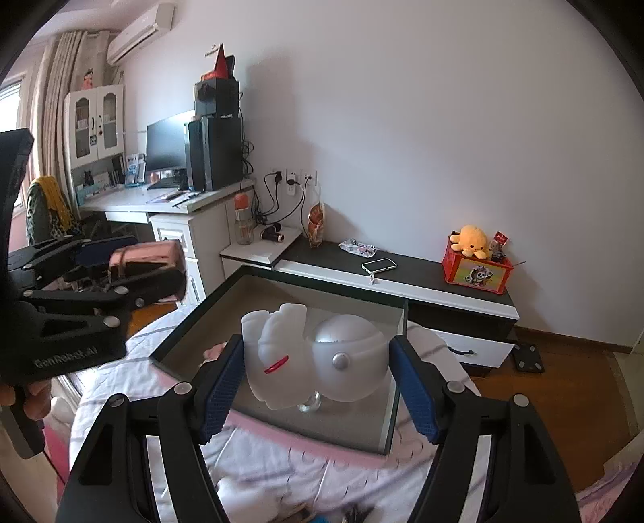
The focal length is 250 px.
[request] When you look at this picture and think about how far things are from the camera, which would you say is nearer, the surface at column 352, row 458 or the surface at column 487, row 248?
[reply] the surface at column 352, row 458
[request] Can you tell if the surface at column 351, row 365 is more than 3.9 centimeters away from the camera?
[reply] yep
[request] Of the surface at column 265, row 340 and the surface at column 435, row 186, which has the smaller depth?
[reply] the surface at column 265, row 340
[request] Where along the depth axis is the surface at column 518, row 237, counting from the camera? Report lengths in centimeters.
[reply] 97.9 centimeters
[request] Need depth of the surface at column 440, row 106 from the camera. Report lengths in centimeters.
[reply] 83.4 centimeters
